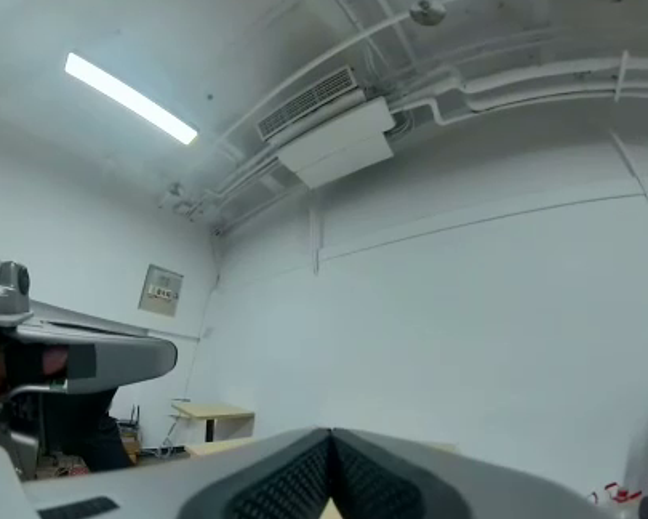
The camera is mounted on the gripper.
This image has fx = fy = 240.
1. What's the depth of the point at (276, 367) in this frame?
Roughly 1.76 m from the viewpoint.
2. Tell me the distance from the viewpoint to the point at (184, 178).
2.14 m, roughly.
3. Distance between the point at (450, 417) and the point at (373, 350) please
0.59 m
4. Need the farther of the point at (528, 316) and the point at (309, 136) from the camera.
That's the point at (309, 136).
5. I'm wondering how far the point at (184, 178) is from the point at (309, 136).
1.29 m or so.
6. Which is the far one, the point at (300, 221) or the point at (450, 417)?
The point at (300, 221), I'd say.
